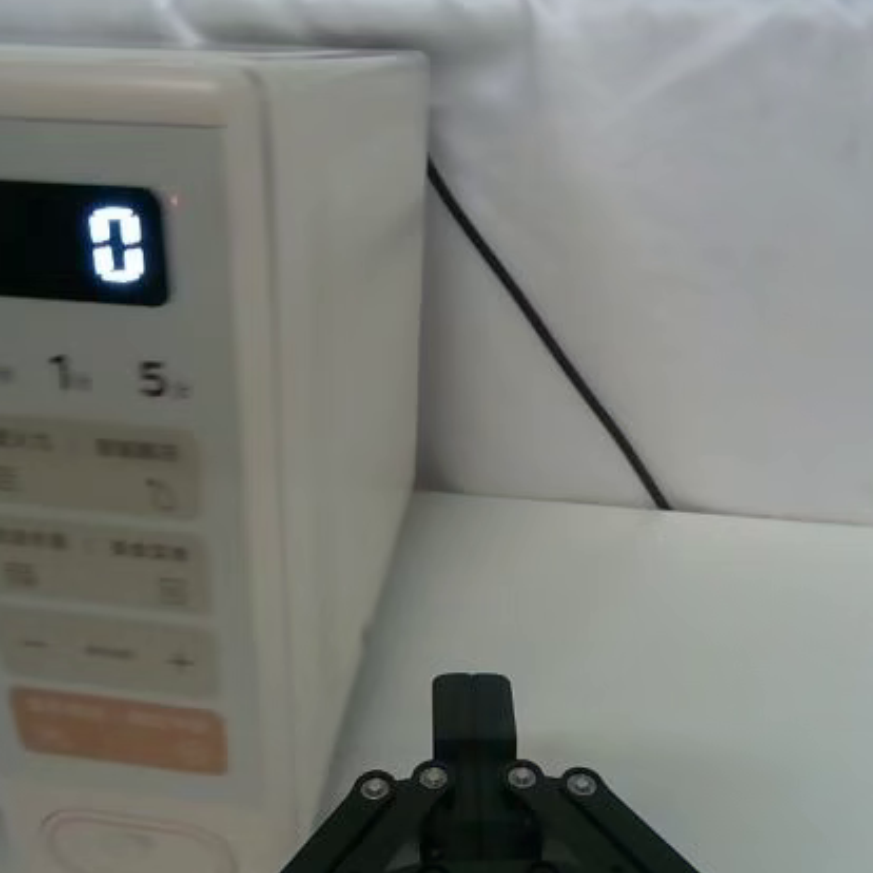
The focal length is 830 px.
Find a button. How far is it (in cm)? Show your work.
Pixel: (133, 848)
Opposite edges: (44, 838), (238, 867)
Span in pixels = sqrt((238 - 44)^2 + (867 - 838)^2) = 196 px
True span: about 5.8 cm
Distance = focal length * true span / span in pixels = 830 * 5.8 / 196 = 24.6 cm
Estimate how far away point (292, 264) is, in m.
0.190
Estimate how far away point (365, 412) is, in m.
0.311
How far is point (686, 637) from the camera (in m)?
0.405
